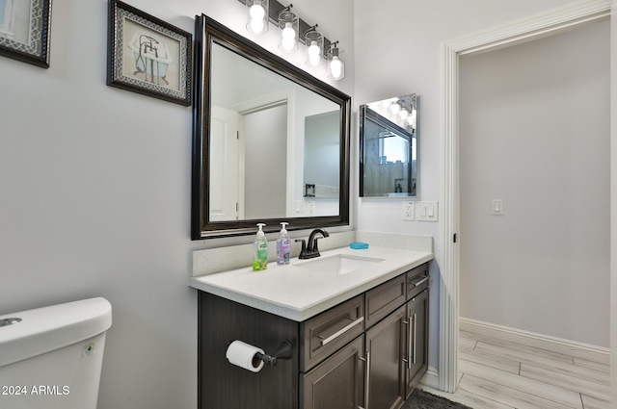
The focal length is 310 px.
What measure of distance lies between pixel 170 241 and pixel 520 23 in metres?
2.07

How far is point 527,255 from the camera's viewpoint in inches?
97.4

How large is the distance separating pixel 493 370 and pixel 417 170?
144 centimetres

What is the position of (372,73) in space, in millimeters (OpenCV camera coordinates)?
(453, -926, 2168)

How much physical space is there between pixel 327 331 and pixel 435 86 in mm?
1623

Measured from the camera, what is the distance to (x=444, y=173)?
6.10 feet

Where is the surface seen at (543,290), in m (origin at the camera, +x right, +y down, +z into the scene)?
(1.85, 0.68, 2.42)

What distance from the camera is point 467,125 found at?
273 centimetres

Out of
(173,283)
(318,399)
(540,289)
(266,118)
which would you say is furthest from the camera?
(540,289)

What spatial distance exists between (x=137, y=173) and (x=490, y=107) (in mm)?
2757

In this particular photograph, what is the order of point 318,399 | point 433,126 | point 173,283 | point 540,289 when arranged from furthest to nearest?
point 540,289 > point 433,126 > point 173,283 > point 318,399

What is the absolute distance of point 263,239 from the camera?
54.5 inches

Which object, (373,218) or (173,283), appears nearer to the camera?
(173,283)

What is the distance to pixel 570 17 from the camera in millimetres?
1542

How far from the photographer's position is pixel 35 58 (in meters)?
0.85

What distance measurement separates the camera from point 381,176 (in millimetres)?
2113

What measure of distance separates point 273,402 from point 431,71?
1954 millimetres

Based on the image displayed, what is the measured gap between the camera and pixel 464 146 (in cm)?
275

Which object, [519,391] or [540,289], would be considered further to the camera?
[540,289]

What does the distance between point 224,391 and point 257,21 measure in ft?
5.17

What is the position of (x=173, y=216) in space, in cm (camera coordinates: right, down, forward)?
(-52, 4, 117)

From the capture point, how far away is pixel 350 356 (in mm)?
1143

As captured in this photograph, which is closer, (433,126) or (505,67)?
(433,126)
